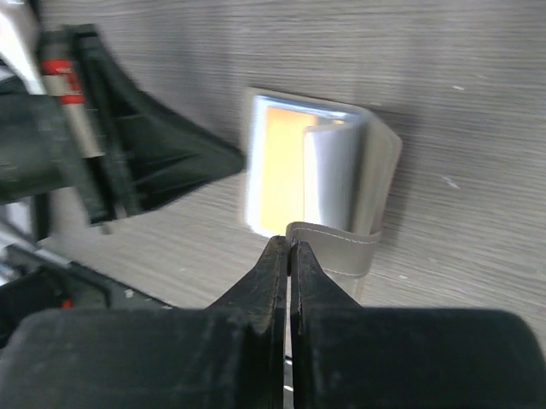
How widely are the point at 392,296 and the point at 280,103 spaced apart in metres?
0.149

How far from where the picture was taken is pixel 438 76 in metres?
0.190

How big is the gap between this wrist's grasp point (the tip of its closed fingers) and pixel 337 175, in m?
0.078

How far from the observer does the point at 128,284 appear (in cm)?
40.5

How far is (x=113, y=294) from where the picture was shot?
42.1cm

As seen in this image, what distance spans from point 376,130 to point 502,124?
6.5 cm

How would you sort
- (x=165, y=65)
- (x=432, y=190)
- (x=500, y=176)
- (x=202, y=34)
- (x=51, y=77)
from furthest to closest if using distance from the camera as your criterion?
1. (x=165, y=65)
2. (x=202, y=34)
3. (x=432, y=190)
4. (x=500, y=176)
5. (x=51, y=77)

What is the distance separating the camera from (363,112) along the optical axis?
21.6 cm

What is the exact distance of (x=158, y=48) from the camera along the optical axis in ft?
0.928

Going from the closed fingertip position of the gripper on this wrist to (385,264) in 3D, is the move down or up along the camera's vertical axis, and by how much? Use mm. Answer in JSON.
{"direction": "down", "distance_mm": 22}

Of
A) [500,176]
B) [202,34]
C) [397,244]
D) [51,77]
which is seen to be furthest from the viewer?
[202,34]

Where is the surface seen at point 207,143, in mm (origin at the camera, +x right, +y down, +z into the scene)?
(-41, -39, 239)

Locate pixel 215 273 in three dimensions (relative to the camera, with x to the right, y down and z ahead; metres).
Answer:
(-0.050, 0.060, 0.328)

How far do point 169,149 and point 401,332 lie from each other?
0.216m

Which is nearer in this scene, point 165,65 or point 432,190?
point 432,190

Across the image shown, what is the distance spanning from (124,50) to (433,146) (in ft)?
0.817

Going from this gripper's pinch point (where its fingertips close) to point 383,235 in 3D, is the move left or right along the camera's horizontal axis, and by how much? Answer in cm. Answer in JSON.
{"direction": "right", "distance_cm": 6.4}

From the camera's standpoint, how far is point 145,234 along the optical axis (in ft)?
1.189

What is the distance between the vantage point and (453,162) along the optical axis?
0.199 meters

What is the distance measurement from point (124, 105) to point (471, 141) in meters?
0.185

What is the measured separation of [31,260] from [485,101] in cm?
52.6

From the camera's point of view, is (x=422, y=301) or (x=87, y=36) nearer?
(x=87, y=36)

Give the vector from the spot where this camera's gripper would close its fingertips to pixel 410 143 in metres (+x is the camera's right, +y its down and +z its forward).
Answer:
(0.072, -0.053, 0.058)

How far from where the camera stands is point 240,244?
11.90 inches

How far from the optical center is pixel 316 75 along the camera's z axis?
0.738 feet

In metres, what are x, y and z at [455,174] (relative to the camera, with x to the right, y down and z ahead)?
(0.103, -0.017, 0.200)

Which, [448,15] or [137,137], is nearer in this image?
[448,15]
